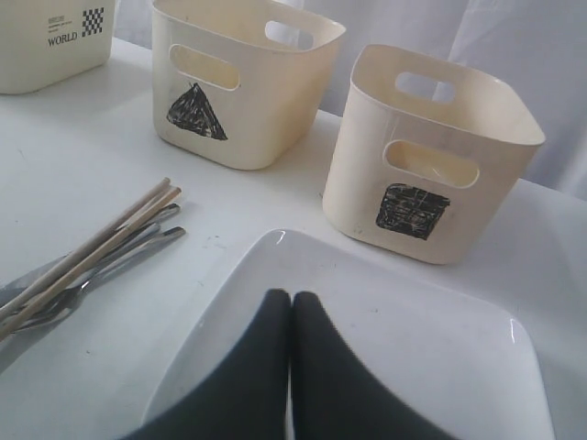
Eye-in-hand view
[INFO] the surface at (317, 291) camera distance: 0.384 m
[INFO] estimated depth of the surface at (341, 164): 0.430 m
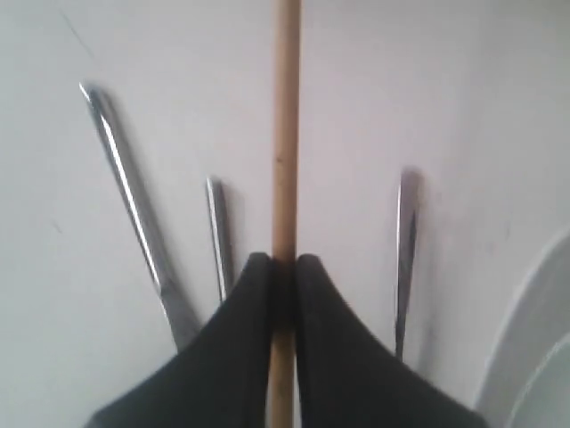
[INFO] the surface at (566, 249) camera distance: 0.213 m
[INFO] estimated depth of the surface at (540, 144): 0.225 m
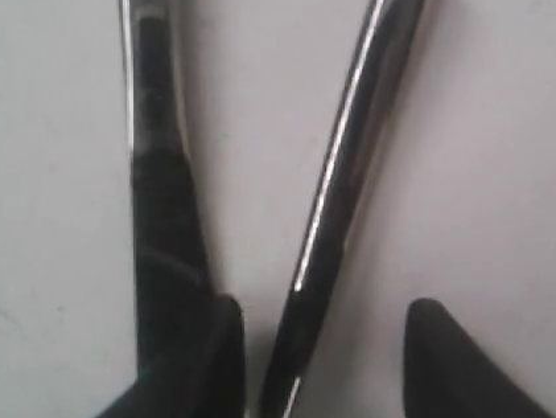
[INFO] the surface at (402, 332) camera distance: 0.120 m
[INFO] estimated depth of the surface at (454, 396): 0.088 m
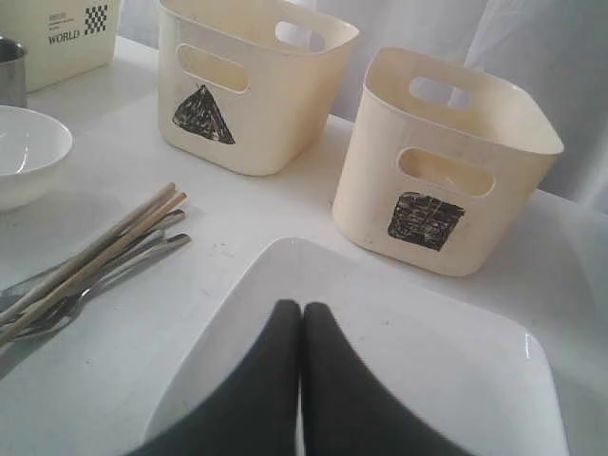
[INFO] the surface at (312, 290) camera distance: 0.392 m
[INFO] estimated depth of the surface at (239, 394): 0.076 m
